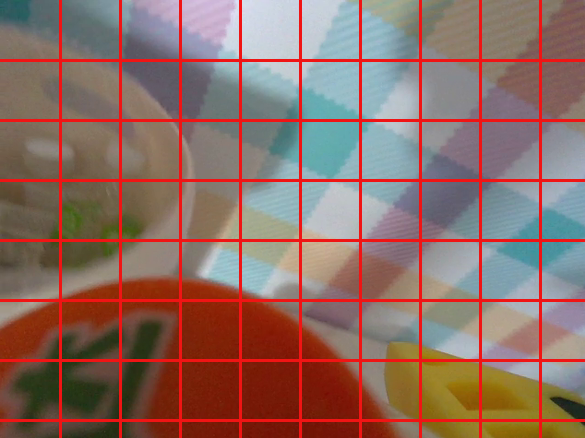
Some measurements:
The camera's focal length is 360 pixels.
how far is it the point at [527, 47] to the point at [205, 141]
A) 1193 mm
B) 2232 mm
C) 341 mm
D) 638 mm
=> C
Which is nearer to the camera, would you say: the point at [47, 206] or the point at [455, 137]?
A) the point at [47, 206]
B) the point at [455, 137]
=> A
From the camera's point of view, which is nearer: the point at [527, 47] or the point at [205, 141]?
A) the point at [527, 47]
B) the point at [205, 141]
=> A
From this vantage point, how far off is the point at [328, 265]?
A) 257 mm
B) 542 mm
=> B
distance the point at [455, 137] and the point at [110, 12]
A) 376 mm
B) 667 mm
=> A
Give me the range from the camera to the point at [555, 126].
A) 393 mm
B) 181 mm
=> A
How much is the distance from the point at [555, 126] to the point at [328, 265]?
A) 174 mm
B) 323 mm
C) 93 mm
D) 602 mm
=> B
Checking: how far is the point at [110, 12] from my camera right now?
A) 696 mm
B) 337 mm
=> B
